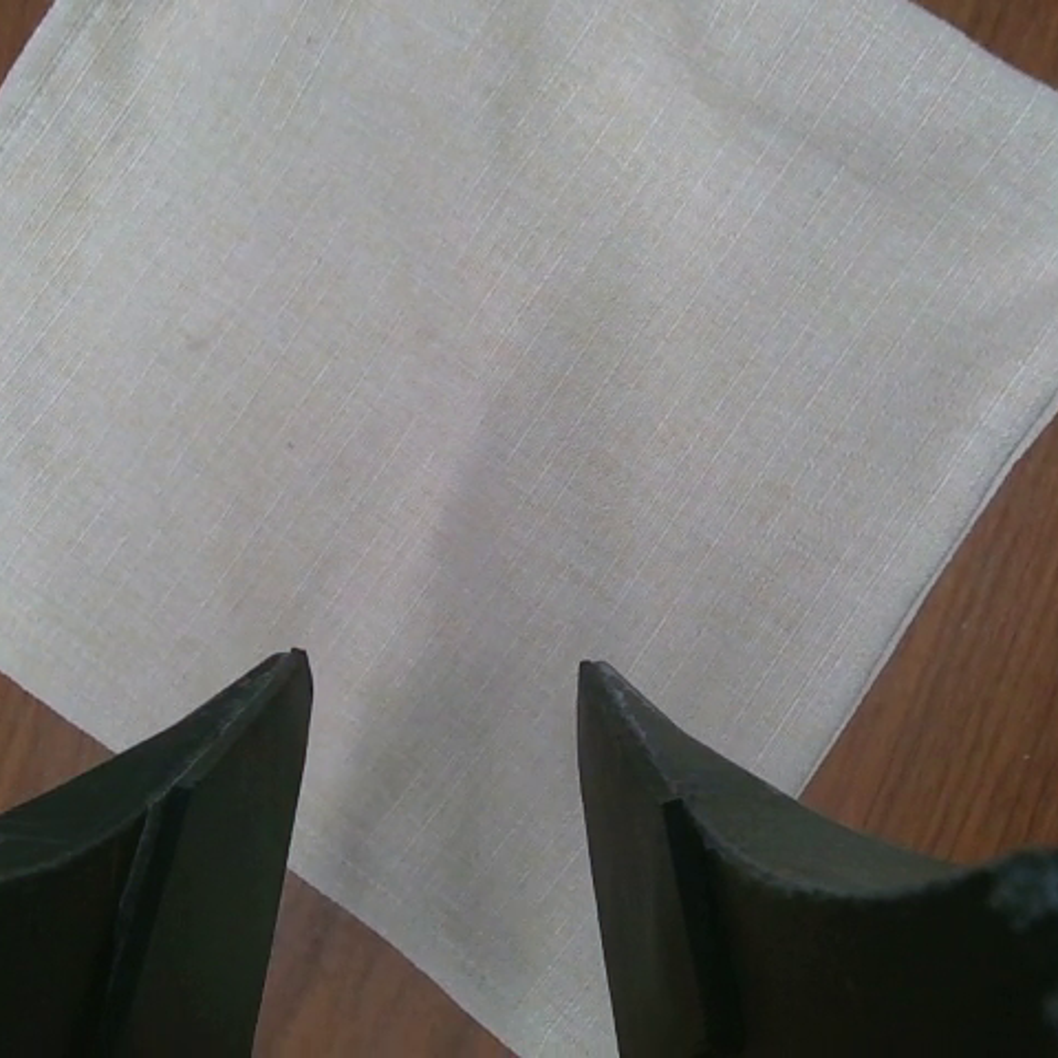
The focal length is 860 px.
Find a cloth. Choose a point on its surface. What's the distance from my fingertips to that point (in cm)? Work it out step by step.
Where the fingertips would meet: at (440, 678), depth ≈ 14.8 cm
Cloth: at (452, 347), depth ≈ 20.8 cm
Forward = object depth − fingertip depth = 20.8 − 14.8 = 6.0 cm
Right of the fingertips ≈ 0.0 cm
Down from the fingertips ≈ -7.0 cm
Total distance = √(forward² + right² + down²) = √(6.0² + 0.0² + (-7.0)²) = 9.2 cm
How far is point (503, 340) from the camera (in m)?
0.21
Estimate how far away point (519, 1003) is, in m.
0.21
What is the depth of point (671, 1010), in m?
0.07
